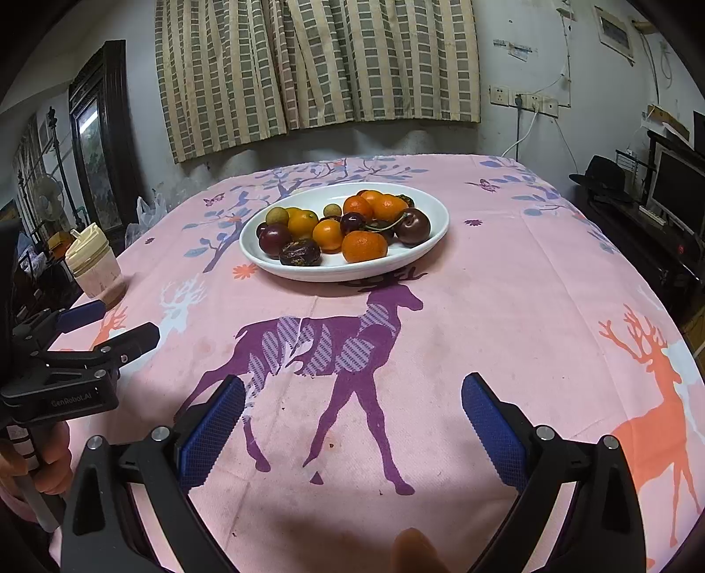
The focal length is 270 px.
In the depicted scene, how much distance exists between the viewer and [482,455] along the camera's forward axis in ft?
0.405

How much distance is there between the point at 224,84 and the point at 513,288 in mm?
1362

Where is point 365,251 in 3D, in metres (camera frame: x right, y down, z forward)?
(0.010, -0.044, 0.245)

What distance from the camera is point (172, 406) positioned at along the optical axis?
169 mm

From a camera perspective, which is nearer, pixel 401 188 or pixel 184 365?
pixel 184 365

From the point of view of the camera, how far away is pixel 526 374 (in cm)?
15.7

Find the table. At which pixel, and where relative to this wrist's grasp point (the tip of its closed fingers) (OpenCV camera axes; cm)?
(506,308), offset (12.9, -2.9, 7.7)

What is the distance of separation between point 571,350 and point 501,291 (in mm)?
86

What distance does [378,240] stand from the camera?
0.246m

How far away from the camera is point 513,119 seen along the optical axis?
80.4cm

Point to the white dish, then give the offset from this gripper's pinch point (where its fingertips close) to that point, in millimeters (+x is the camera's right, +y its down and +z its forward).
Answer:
(434,206), offset (103, -157, 197)

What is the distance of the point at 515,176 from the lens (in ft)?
1.554

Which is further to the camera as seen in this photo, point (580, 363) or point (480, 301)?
point (480, 301)

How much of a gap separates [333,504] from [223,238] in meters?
0.393

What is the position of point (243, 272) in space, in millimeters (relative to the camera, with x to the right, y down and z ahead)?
(-131, -33, 301)

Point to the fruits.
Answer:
[344,229]

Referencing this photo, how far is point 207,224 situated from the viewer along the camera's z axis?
17.72 inches

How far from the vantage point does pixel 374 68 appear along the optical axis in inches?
28.35

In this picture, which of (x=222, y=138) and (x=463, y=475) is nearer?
(x=463, y=475)

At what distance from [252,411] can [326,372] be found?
0.199ft
